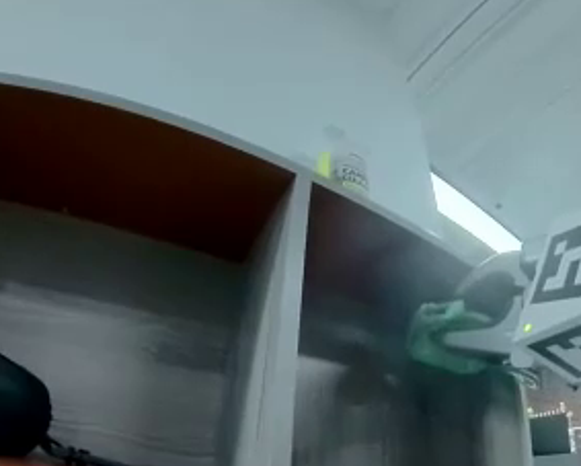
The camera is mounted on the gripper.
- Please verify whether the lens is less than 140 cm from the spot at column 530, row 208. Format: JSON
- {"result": false}
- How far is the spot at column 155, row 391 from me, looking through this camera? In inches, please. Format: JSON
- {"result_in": 8.6}
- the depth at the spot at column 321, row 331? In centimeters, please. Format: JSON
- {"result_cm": 32.1}
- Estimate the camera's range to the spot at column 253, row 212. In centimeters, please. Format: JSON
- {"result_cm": 26.5}
